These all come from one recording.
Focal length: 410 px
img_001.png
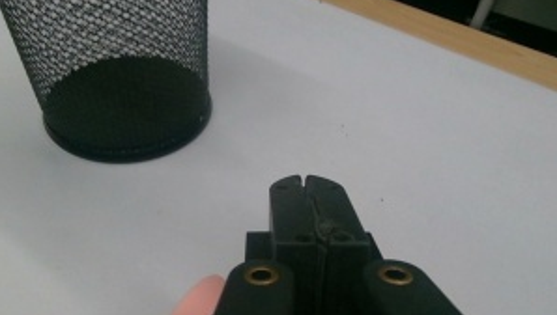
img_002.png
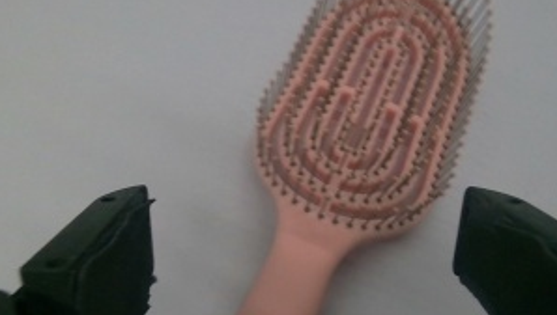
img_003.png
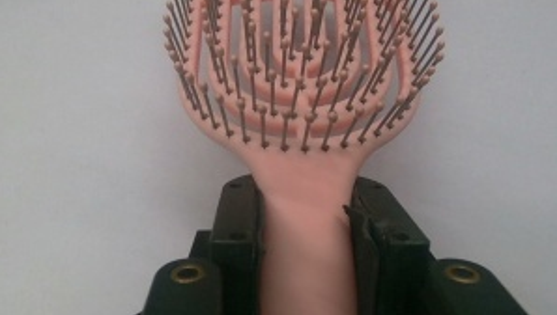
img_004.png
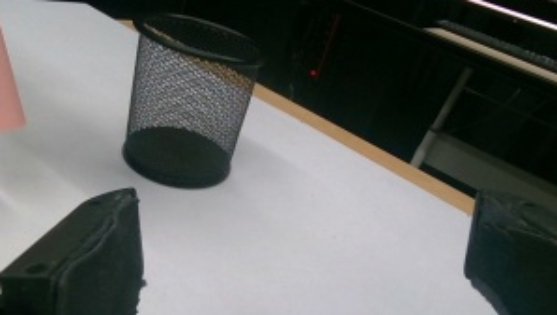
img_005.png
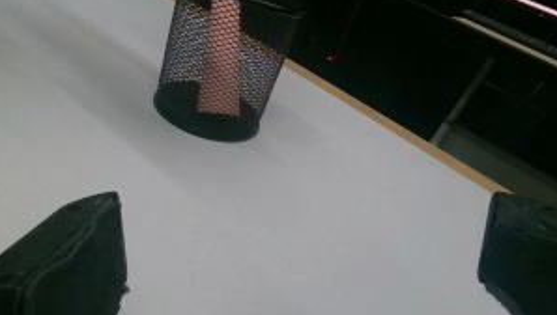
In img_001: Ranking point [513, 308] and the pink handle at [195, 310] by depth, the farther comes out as point [513, 308].
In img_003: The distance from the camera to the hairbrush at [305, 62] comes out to 9.4 centimeters.
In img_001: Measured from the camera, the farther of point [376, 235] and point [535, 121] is point [535, 121].
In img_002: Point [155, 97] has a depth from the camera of 17.3 centimeters.
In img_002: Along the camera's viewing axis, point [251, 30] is 19.4 centimeters out.
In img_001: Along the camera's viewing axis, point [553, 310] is 15.4 centimeters out.
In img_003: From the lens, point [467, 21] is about 17.3 centimeters away.
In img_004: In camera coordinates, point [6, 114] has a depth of 19.7 centimeters.
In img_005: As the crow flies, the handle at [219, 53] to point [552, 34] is 151.7 centimeters.
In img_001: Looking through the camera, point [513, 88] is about 26.9 centimeters away.
